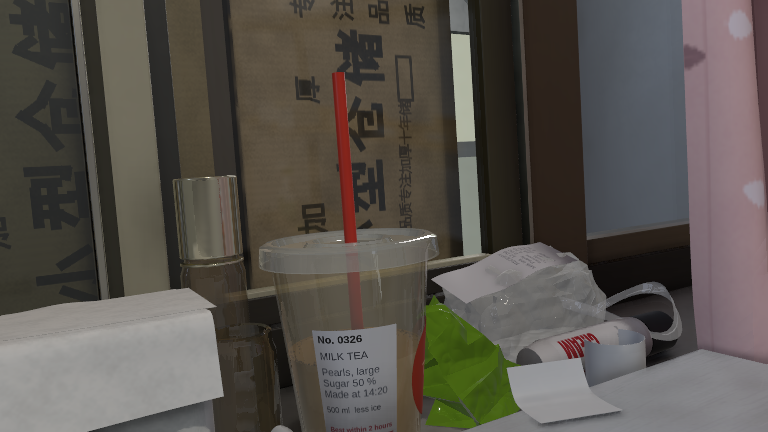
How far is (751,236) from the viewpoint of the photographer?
1.218 ft

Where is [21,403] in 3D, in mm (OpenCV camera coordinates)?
(-137, 71, 217)

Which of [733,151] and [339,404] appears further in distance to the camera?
[733,151]

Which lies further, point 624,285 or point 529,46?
point 624,285

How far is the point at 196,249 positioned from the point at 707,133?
33.3 centimetres

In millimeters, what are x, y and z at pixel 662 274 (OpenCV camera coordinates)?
(337, 71, 697)

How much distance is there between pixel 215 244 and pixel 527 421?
0.214 meters

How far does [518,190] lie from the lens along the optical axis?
585 mm

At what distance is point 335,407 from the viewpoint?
301mm

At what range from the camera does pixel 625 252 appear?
67.6 cm

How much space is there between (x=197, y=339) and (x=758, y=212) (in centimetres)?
34.9

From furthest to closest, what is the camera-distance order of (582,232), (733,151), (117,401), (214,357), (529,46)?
1. (582,232)
2. (529,46)
3. (733,151)
4. (214,357)
5. (117,401)

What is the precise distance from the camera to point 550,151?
0.597m

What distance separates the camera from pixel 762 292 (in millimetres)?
377

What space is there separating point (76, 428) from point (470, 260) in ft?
1.293

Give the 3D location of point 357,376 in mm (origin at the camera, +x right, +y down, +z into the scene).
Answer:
(-14, 82, 296)

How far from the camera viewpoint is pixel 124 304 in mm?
291

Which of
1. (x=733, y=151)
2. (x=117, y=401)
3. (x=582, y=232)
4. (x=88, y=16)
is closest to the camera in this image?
(x=117, y=401)

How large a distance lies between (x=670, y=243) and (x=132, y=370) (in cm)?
66.5

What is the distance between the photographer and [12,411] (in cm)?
21.5

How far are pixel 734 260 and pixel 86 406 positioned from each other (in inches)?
14.91

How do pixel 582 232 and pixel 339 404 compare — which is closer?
pixel 339 404

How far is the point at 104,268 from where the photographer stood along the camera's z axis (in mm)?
398
